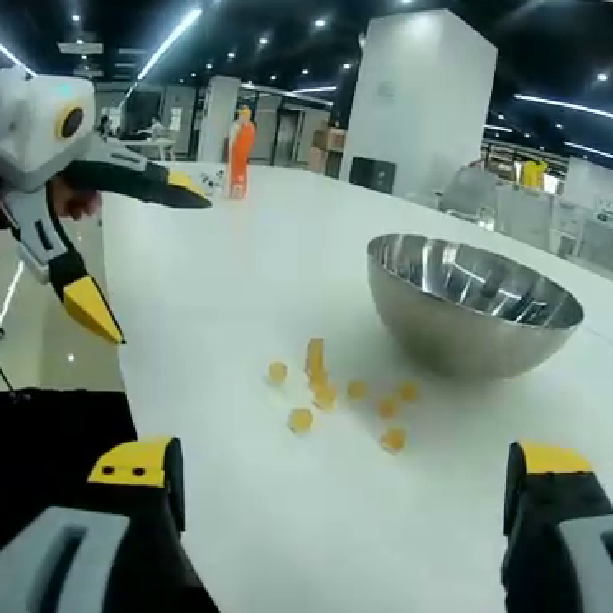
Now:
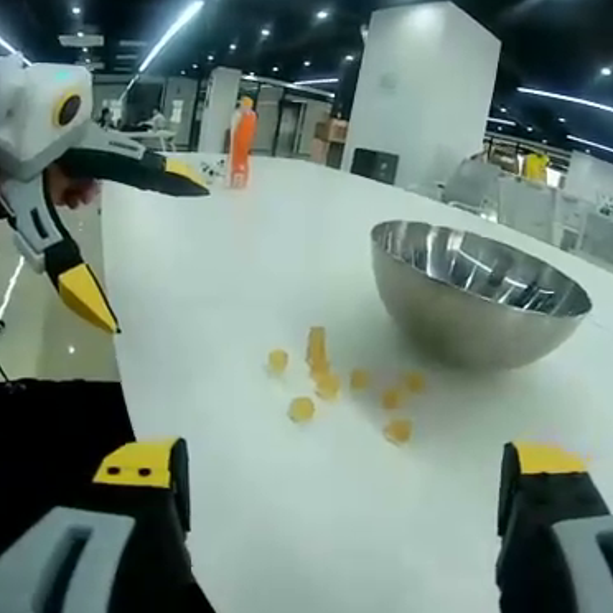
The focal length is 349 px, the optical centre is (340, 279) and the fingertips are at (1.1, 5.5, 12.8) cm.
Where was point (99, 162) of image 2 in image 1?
[102, 174]
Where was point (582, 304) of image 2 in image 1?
[575, 314]
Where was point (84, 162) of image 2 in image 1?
[88, 174]
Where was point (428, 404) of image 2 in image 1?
[422, 414]
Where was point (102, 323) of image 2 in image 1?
[107, 334]
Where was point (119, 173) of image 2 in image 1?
[122, 185]
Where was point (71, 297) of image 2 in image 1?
[76, 308]
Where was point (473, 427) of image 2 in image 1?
[465, 436]
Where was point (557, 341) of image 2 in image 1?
[549, 353]
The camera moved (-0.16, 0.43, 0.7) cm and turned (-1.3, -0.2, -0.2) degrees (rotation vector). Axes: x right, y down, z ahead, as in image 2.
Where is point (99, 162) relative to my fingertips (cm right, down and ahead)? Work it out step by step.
Same point in image 1: (102, 174)
Lens distortion: too large to triangulate
Depth by eye ≈ 21.2 cm
Right of the camera ≈ -18.7 cm
Down from the camera ≈ -9.2 cm
Offset = (right, down, depth) − fingertips = (-18.7, -9.2, 21.2) − (1.1, 5.5, 12.8) = (-19.8, -14.7, 8.4) cm
Would the fingertips close on that exact spot? no
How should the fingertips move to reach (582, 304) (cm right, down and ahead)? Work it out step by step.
Same point in image 1: (575, 314)
Lens distortion: too large to triangulate
Depth by eye ≈ 24.3 cm
Right of the camera ≈ 20.5 cm
Down from the camera ≈ 2.0 cm
Offset = (right, down, depth) − fingertips = (20.5, 2.0, 24.3) − (1.1, 5.5, 12.8) = (19.4, -3.5, 11.5) cm
Would the fingertips close on that exact spot? no
